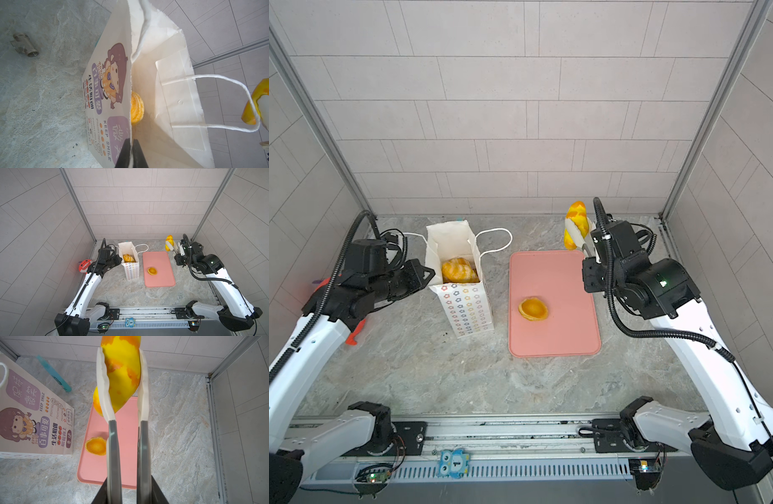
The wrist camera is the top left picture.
<question>From the fingertips, how far forward (along the gripper axis) is the metal pipe fitting at pixel 24,45?</question>
<answer>The metal pipe fitting at pixel 24,45 is 7.3 in ahead.</answer>
<question>gripper to the metal pipe fitting at pixel 24,45: go left or go right?</question>
<answer>Left, that's it.</answer>
<question>Please report the up or down distance, in the wrist camera image, between the gripper's pointing line and the metal pipe fitting at pixel 24,45.</question>
<answer>Jog 2.9 in up.</answer>
